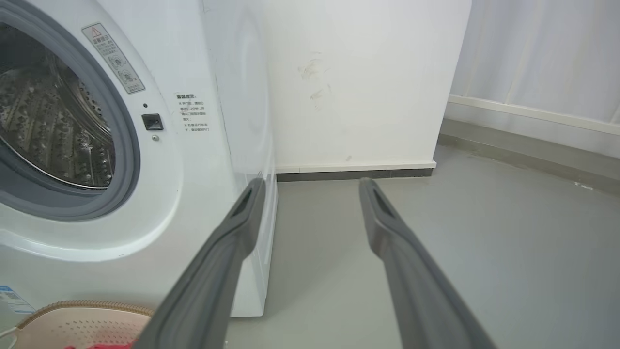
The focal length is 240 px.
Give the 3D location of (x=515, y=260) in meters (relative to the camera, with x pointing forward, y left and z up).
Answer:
(0.688, -0.607, -0.262)

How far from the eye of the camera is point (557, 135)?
47.78 inches

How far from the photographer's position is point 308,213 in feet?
2.922

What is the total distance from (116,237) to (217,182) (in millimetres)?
252

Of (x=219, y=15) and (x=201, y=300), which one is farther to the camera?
(x=219, y=15)

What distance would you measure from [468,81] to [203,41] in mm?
1569

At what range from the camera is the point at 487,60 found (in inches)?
49.88

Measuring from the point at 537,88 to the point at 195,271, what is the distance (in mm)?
1667

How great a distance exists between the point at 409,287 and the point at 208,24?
30.9 centimetres

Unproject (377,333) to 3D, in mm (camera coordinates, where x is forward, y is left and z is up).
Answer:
(531, -151, -364)

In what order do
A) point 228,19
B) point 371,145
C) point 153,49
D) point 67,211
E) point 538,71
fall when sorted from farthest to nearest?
1. point 538,71
2. point 371,145
3. point 67,211
4. point 228,19
5. point 153,49

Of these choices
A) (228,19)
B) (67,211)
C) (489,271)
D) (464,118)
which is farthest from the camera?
(464,118)

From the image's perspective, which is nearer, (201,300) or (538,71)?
(201,300)

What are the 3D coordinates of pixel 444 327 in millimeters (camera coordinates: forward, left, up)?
(57, -32, -38)

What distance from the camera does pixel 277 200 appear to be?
0.949 meters

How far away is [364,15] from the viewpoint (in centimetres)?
77.7

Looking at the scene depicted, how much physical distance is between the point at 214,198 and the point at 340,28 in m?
0.715

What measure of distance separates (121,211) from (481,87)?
1.685m

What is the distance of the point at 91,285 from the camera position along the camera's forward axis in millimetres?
466

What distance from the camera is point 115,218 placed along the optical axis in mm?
406

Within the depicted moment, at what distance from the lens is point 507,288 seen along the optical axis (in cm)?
61.2

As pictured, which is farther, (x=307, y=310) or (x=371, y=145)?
(x=371, y=145)

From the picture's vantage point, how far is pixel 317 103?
0.912 meters
